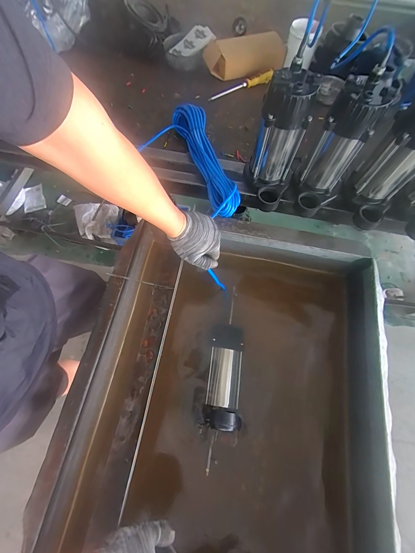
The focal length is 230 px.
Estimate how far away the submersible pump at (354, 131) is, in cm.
49.1
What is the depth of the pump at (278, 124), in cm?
50.3
